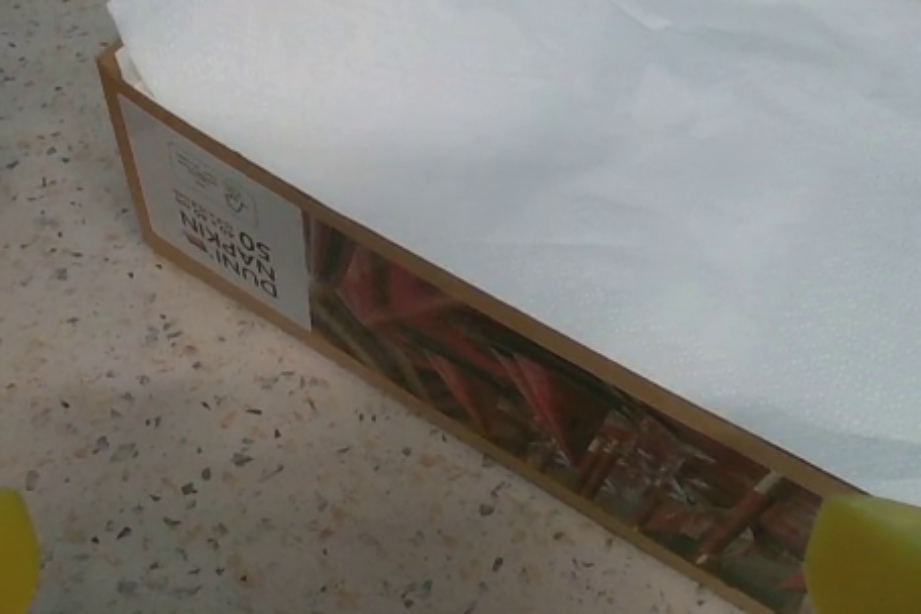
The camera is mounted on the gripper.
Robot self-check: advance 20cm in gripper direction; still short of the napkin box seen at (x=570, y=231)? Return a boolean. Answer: False
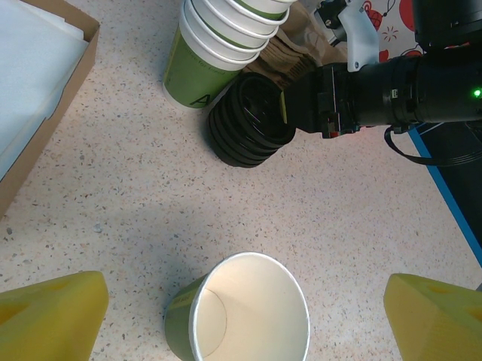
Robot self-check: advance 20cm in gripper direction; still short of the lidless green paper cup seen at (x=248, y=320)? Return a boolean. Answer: False
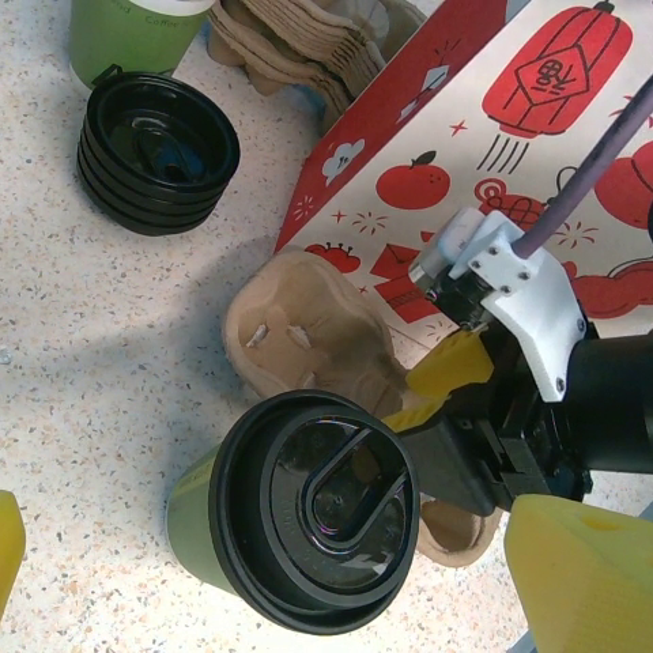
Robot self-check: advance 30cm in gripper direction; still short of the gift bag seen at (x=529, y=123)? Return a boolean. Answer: False
